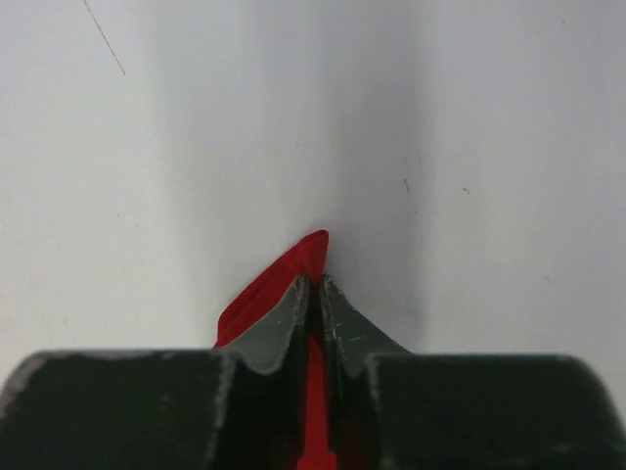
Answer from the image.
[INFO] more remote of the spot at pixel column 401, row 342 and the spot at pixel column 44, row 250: The spot at pixel column 44, row 250.
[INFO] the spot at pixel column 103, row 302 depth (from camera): 0.19 metres.
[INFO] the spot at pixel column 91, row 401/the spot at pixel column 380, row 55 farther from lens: The spot at pixel column 380, row 55.
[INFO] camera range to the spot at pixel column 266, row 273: 0.16 metres.
